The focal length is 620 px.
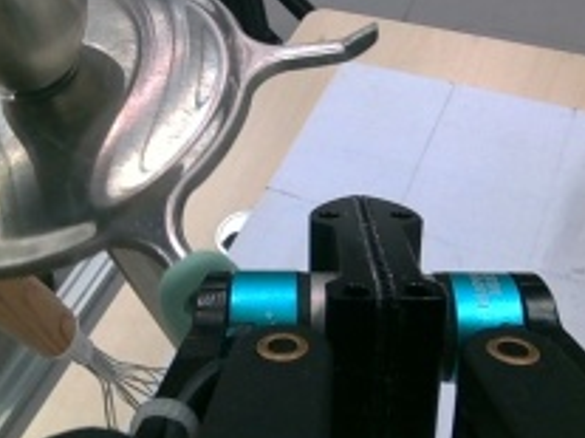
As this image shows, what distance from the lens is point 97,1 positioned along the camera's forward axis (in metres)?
0.14

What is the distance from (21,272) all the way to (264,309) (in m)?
0.05

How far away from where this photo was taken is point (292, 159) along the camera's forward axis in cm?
62.5

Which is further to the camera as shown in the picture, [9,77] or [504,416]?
[9,77]

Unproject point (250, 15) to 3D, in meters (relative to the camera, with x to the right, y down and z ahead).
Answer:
(-0.107, -0.516, 1.557)

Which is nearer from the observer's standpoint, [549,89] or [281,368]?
[281,368]

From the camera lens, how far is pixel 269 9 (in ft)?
5.88

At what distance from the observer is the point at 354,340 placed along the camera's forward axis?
8.6 centimetres

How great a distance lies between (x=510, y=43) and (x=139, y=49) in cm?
65.8

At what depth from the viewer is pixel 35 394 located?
1.21 meters

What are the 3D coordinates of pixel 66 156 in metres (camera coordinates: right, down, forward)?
(-0.044, -0.012, 0.119)

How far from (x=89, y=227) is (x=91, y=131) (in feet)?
0.07

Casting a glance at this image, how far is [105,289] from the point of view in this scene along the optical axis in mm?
1326

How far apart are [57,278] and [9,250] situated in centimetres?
133.2

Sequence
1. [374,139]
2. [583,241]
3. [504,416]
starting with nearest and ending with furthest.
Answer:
1. [504,416]
2. [583,241]
3. [374,139]

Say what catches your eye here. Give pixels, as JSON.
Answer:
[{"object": "wooden-handled whisk", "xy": [35, 312]}]

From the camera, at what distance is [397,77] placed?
0.67 metres

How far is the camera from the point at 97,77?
126 mm
